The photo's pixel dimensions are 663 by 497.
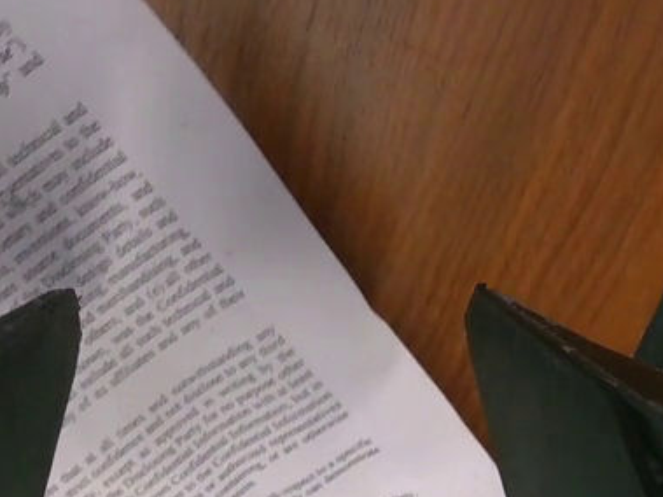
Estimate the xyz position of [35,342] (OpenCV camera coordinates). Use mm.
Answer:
(-52, 17, 119)

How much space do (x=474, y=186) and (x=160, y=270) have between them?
3.27 inches

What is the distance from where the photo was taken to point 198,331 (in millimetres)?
169

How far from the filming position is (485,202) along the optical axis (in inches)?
7.24

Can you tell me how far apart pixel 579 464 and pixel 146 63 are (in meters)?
0.108

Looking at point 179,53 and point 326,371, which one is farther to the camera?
point 326,371

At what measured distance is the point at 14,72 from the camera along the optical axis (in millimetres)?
133

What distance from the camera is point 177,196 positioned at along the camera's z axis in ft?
0.504

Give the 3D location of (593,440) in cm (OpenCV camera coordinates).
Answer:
(3.4, 2.5, 9.4)

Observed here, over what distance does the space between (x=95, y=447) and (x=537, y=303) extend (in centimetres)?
12.8

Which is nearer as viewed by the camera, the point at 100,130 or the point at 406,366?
the point at 100,130

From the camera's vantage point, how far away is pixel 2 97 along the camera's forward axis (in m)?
0.134

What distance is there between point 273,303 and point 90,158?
57mm

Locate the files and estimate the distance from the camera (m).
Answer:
(55, 280), 0.153 m

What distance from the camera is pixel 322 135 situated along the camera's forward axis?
16.2 cm

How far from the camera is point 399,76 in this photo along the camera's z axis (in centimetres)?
16.3

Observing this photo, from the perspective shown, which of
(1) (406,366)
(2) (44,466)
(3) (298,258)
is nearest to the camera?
(2) (44,466)

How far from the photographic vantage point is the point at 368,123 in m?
0.165
